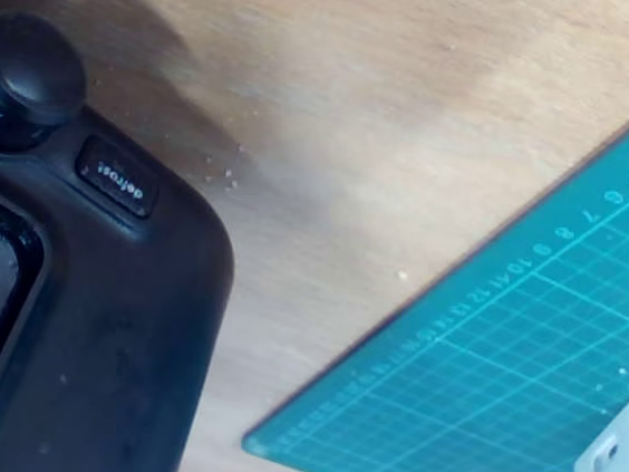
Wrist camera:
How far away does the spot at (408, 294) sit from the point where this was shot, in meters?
~0.400 m
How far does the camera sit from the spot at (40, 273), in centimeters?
~25.0 cm
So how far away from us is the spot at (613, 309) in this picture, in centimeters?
~37.7 cm
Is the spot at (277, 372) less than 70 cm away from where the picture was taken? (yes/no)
yes
